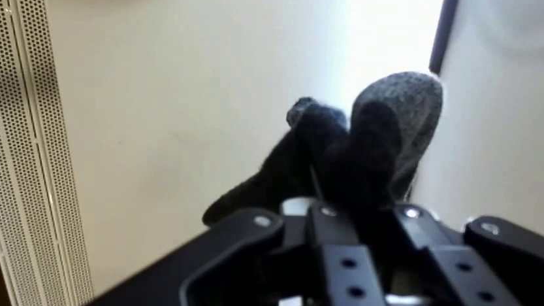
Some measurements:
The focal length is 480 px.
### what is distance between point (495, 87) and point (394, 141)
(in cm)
36.2 cm.

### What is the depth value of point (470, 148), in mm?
510 mm.

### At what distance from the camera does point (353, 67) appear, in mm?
502 mm.

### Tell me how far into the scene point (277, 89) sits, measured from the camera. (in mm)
479 mm.

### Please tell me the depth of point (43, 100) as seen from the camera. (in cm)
55.6 cm.

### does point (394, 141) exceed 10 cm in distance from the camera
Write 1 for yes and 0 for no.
1

